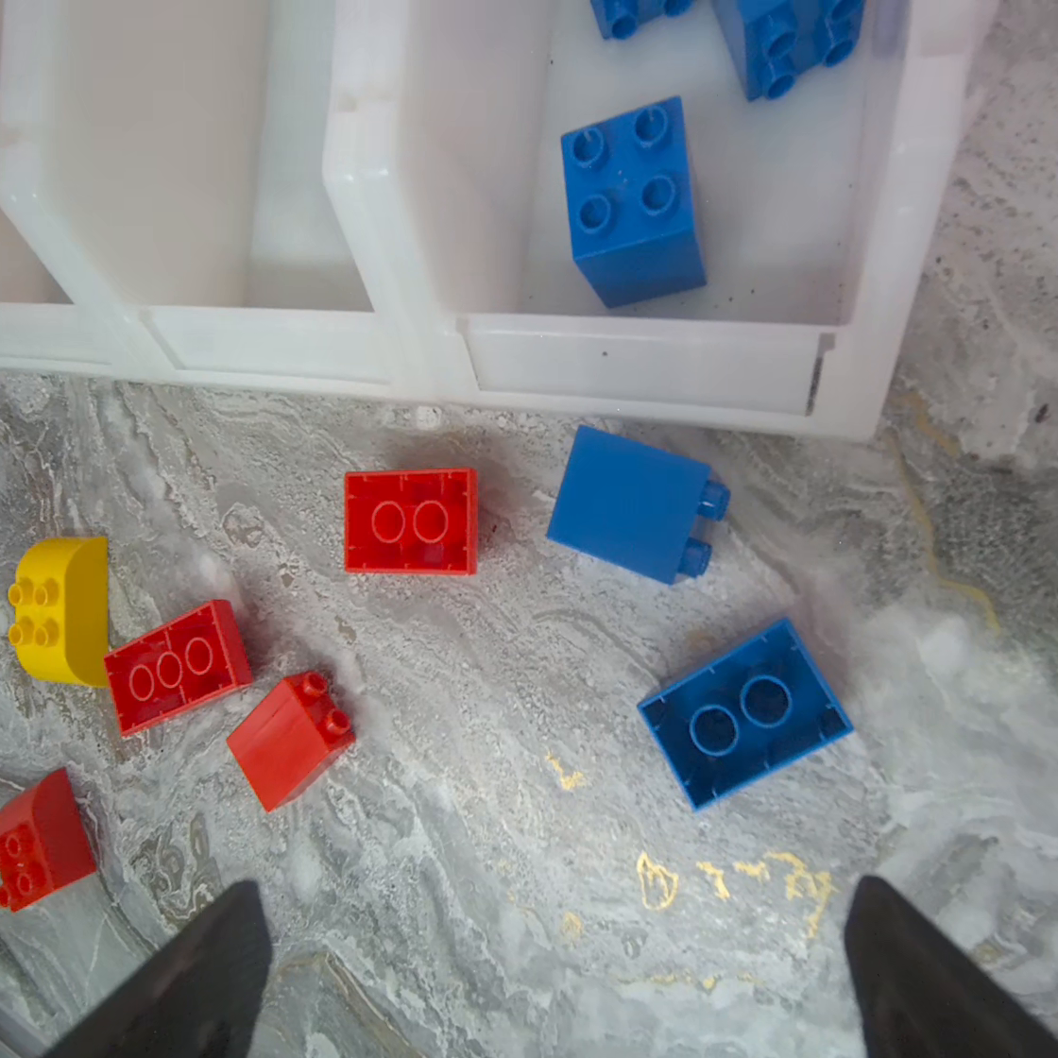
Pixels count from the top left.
Which half of the photo could be discarded by mistake without losing the blue brick near (750, 714), left or right? left
Answer false or true: the blue lego near (637, 493) is to the right of the red lego near (183, 663). true
Suppose a light puff of air blows the blue brick near (750, 714) slightly toward the camera's right. Do the blue brick near (750, 714) and the red lego near (183, 663) end up further apart or closer together? further apart
